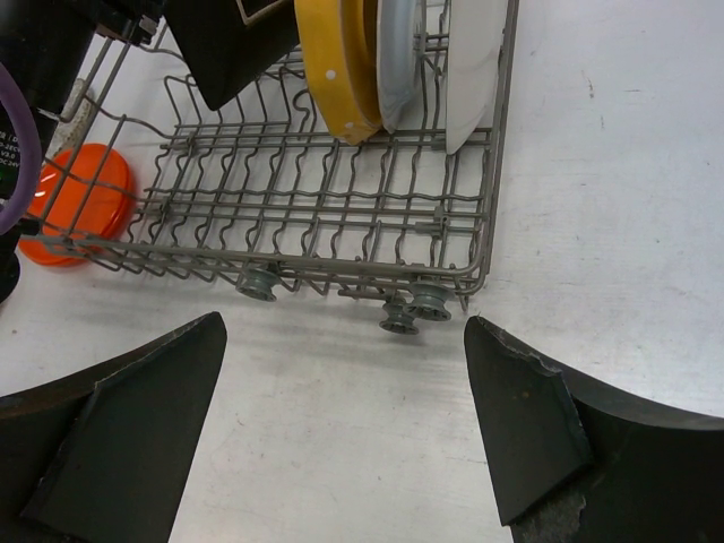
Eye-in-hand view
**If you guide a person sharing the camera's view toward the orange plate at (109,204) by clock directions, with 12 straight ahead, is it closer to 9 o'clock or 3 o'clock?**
9 o'clock

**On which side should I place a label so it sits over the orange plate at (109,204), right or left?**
left

